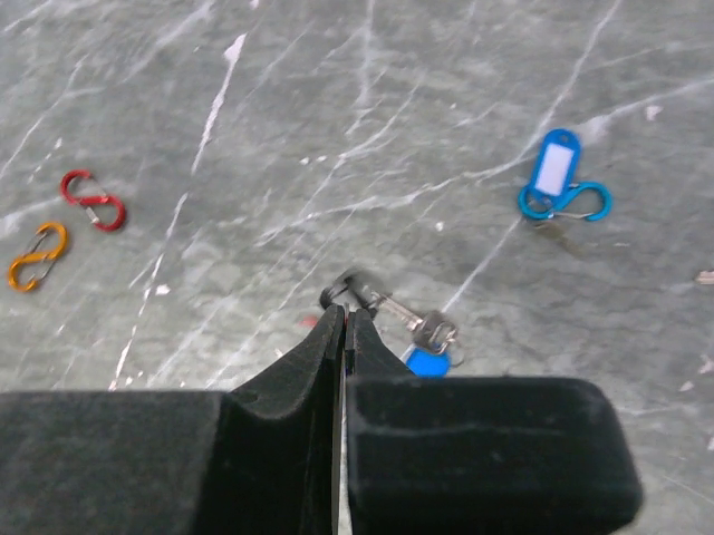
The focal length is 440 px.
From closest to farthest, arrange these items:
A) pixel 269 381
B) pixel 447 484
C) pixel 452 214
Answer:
1. pixel 447 484
2. pixel 269 381
3. pixel 452 214

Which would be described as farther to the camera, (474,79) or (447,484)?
(474,79)

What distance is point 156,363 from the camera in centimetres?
27.2

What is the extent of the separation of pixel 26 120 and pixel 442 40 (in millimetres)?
288

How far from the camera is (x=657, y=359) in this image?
24.1 cm

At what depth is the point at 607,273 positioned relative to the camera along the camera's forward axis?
0.815ft

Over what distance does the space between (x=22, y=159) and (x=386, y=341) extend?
0.28 meters

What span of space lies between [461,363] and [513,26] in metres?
0.21

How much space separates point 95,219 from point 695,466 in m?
0.38

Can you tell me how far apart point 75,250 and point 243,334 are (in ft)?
0.42

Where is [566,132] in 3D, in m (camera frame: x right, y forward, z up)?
(0.117, 0.254, 0.077)

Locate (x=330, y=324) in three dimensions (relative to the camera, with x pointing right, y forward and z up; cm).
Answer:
(-1.0, 12.7, -1.7)

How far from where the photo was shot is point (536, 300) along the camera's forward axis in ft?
0.82

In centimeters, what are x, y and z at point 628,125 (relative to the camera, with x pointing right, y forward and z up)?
(15.5, 25.6, 8.2)

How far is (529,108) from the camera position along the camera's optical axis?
10.36 inches

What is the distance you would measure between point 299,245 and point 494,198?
121mm

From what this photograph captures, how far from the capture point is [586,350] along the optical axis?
0.24m

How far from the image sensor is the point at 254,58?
28.6 cm

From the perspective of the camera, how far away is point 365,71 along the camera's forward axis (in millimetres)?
277

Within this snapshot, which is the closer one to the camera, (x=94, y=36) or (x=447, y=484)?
(x=447, y=484)

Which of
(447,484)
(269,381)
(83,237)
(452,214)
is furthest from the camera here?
(83,237)

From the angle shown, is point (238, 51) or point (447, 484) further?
point (238, 51)

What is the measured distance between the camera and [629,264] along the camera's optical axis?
0.25 meters
